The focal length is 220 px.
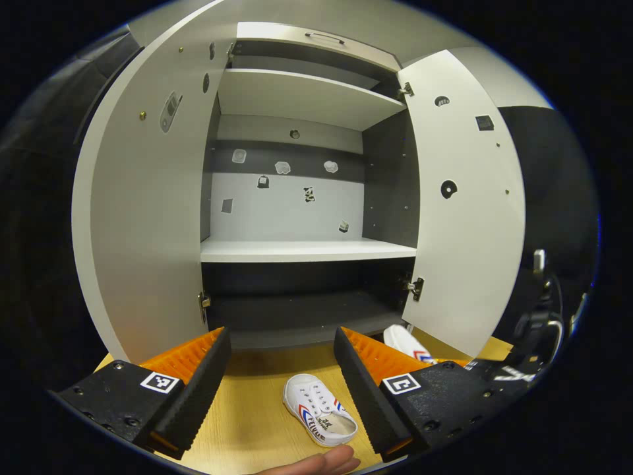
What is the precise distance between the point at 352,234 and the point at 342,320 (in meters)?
0.388

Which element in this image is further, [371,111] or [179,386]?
[371,111]

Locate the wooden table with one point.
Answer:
[251, 422]

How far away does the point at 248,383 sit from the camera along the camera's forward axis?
32.5 centimetres

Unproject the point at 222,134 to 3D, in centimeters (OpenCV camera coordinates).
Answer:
(-29.2, -38.9, 56.2)

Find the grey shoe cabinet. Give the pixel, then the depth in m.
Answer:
(301, 251), 0.393 m

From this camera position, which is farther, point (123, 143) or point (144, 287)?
point (144, 287)

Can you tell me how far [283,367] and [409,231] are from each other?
488 mm

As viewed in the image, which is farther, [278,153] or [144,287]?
[278,153]

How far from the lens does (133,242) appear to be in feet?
0.329

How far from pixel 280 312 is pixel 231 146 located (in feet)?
1.901

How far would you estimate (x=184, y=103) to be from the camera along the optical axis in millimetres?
147

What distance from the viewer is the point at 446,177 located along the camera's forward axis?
377mm

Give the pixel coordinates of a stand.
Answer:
(538, 310)

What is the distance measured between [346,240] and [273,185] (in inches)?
13.12

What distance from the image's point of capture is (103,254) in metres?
0.065

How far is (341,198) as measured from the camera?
0.724m

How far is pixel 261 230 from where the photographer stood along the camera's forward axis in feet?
2.138

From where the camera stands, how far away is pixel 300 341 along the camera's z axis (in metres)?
0.353

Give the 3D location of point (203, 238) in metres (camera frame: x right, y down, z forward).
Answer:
(-0.277, 0.002, 0.466)
